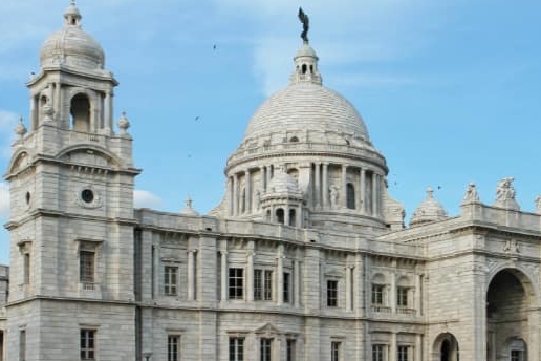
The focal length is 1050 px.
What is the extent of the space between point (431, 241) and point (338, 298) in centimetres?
860

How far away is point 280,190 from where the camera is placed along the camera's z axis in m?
77.3

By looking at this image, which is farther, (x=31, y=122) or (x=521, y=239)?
(x=521, y=239)

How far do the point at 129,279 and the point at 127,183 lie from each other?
5411mm

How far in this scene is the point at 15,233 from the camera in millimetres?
59072

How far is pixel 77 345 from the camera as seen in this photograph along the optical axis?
55.7 metres

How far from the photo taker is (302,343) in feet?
221

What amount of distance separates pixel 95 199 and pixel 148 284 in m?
6.20

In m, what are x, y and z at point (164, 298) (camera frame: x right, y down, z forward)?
(-6.26, 6.94, 61.62)

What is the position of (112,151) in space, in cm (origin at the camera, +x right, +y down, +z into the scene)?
(-879, -160, 5877)

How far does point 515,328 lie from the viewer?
7540 centimetres

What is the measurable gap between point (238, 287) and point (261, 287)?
1534 mm

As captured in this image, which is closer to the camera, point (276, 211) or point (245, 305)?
point (245, 305)

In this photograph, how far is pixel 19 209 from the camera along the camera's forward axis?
5915 centimetres

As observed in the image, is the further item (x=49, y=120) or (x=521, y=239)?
(x=521, y=239)

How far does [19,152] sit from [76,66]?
19.0 ft

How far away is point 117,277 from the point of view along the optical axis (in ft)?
190

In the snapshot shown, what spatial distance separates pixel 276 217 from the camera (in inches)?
3049

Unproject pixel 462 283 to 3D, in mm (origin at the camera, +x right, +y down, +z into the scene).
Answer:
(12987, 6971, 70439)

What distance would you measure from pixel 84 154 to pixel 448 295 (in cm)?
2811

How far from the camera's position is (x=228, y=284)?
64.7 metres
